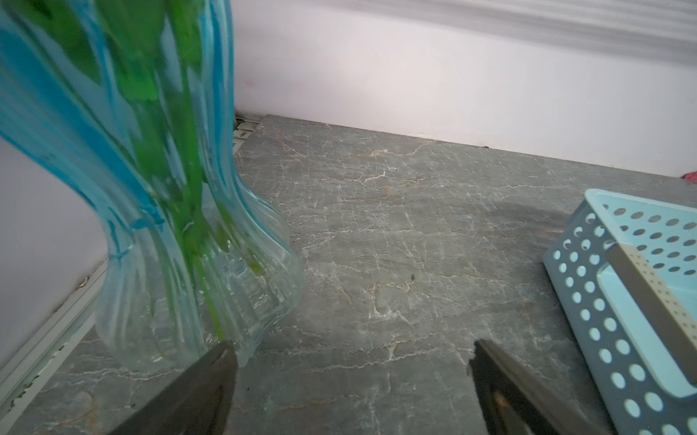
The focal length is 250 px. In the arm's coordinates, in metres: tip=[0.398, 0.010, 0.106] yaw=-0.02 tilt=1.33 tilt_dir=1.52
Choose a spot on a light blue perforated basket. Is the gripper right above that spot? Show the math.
Light blue perforated basket: pixel (606, 316)
Spot straight below the gripper: (337, 416)
Offset right in the image: about 0.195 m
Offset up in the image: about 0.051 m
Image right, in the arm's axes = (cos(yaw), sin(yaw)) = (cos(-0.02), sin(-0.02)) = (1.000, -0.020)
Image up, in the arm's axes = (-sin(yaw), cos(yaw)) = (0.020, 1.000)
Move = offset right * image right + offset up * image up = 0.195 * (1.000, -0.020) + 0.051 * (0.020, 1.000) = (0.196, 0.047) m
Target = tip + move = (0.398, 0.010) + (0.196, 0.047) = (0.594, 0.057) m
Distance to move = sqrt(0.196^2 + 0.047^2) = 0.202 m
Lined up (within 0.02 m)? 0.202 >= 0.02, so no
